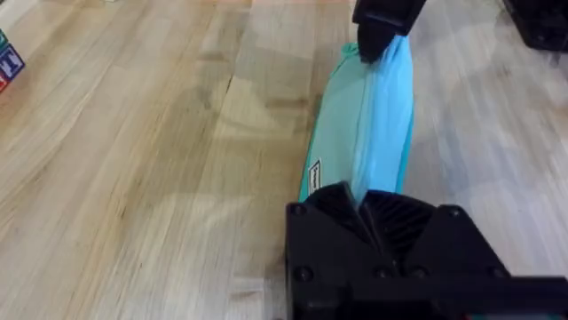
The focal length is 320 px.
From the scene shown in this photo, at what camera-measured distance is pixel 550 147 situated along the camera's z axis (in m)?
0.340

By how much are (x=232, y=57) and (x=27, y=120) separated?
0.722 ft

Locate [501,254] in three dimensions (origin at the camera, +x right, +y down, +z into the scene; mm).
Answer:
(186, 76, 272)

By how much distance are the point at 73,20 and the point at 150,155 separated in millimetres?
243

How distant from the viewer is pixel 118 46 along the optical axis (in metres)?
0.385

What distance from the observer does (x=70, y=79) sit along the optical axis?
1.157 ft

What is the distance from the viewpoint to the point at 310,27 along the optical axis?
42.7 cm

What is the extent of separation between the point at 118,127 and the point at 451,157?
1.092 feet

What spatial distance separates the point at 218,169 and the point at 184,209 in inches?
1.90

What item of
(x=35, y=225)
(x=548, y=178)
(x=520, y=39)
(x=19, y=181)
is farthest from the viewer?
(x=520, y=39)

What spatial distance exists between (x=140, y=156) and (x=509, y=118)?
39.1 cm

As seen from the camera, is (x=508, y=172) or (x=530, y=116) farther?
(x=530, y=116)

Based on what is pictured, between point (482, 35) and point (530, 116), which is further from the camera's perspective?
point (482, 35)

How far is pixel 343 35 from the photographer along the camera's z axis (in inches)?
16.61

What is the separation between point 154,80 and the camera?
0.359 m

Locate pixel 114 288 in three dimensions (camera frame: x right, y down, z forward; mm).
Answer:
(-124, 93, 242)

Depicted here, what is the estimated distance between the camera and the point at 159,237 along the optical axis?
264mm

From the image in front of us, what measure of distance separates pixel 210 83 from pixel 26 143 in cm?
18.5

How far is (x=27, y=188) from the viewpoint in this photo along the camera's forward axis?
28.1 centimetres

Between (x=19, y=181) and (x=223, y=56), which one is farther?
(x=223, y=56)

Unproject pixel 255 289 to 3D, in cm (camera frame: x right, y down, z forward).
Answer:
(-2.0, 9.5, 24.7)

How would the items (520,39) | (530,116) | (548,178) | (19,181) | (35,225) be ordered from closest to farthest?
1. (35,225)
2. (19,181)
3. (548,178)
4. (530,116)
5. (520,39)

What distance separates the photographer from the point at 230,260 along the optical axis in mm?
258
